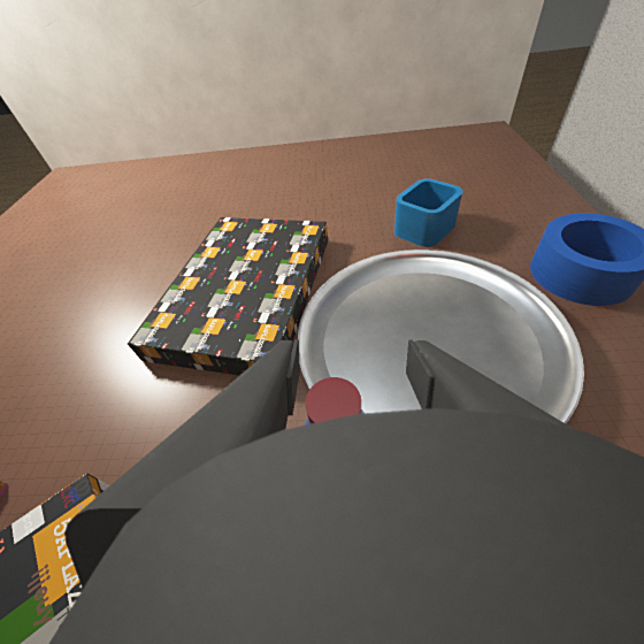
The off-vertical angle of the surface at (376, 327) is 90°.
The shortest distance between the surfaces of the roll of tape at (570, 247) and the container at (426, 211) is 11 cm.
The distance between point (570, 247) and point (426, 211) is 18 cm.
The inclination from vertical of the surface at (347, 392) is 90°.
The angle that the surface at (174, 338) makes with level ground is 0°.
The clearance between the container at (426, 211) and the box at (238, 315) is 10 cm.
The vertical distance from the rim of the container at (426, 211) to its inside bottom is 5 cm.
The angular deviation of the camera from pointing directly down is 42°.
